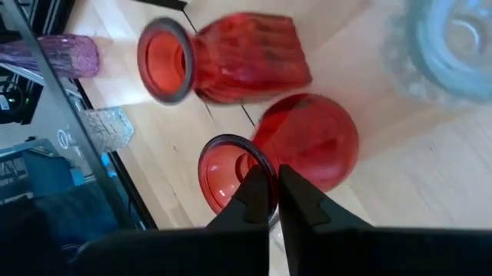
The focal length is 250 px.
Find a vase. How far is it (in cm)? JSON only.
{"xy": [240, 64], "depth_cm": 12.6}
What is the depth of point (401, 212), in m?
0.210
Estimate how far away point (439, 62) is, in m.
0.142
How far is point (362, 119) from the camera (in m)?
0.171
